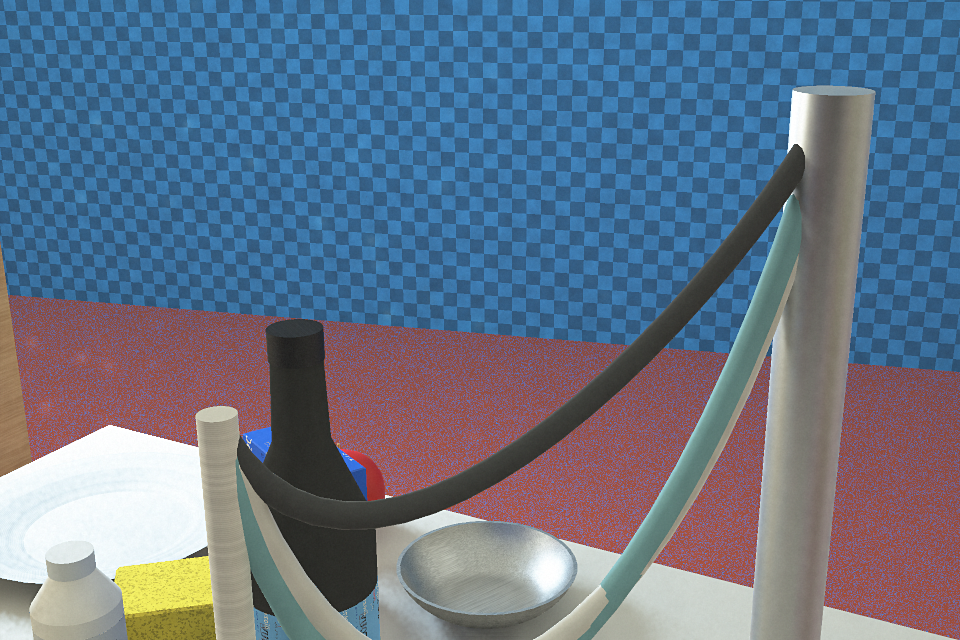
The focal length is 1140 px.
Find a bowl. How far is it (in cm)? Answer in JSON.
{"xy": [486, 573], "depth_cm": 92.9}
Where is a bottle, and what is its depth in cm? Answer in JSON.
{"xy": [77, 598], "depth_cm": 72.8}
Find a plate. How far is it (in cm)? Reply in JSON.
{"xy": [103, 512], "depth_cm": 103.3}
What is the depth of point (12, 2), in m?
4.23
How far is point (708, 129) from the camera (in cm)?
371.1
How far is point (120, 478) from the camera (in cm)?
108.6
